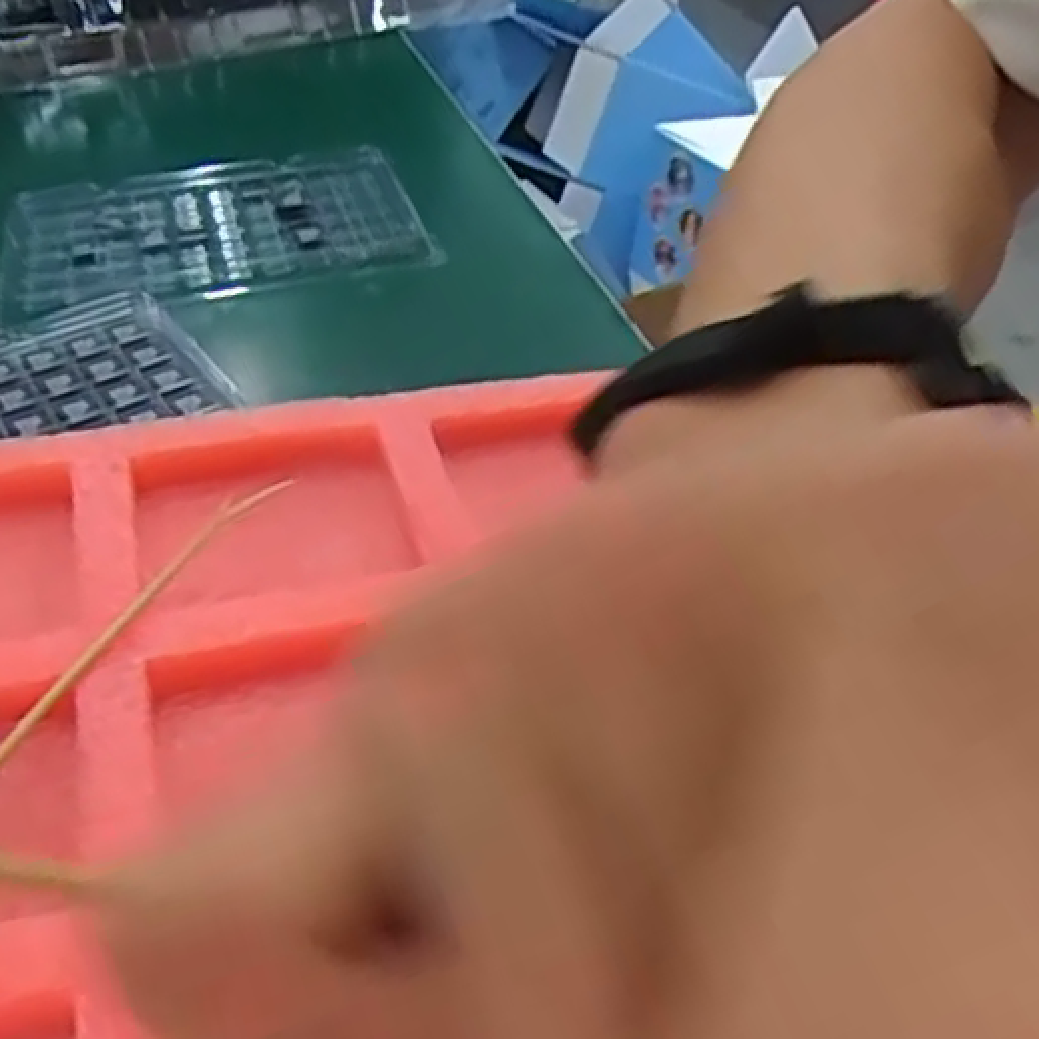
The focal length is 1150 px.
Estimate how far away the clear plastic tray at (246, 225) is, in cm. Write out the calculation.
Edge pixels: (0, 264), (417, 211)
Actual size ≈ 17.6 cm
Size in pixels = √((417 - 0)² + (264 - 211)²) = 420 px
Distance from the camera = focal length · actual size / size in pixels = 1150 · 17.6 / 420 = 48.2 cm
